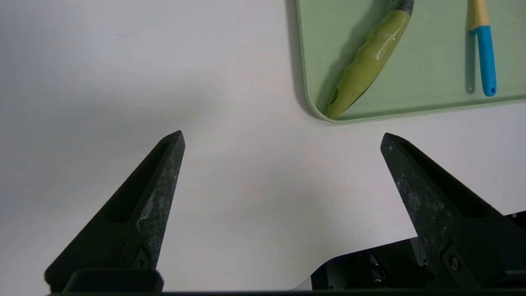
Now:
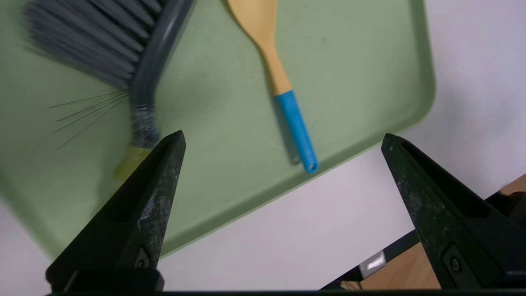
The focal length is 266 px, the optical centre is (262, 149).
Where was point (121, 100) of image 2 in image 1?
out of view
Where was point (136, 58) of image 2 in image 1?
out of view
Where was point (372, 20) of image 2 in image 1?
out of view
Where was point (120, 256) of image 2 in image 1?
on the gripper
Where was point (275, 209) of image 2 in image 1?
[443, 125]
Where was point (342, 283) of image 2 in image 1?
hidden
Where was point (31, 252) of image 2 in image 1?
[282, 75]
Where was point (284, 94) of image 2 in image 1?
[484, 26]
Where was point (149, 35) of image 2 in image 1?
out of view
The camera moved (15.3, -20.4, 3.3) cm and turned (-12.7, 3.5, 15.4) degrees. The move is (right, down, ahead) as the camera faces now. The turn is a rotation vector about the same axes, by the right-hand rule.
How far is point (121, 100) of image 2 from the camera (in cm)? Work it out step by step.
In image 1: out of view, so can't triangulate
Estimated depth ≈ 19.6 cm
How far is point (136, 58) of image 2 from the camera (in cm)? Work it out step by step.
In image 1: out of view, so can't triangulate
Estimated depth ≈ 16.2 cm
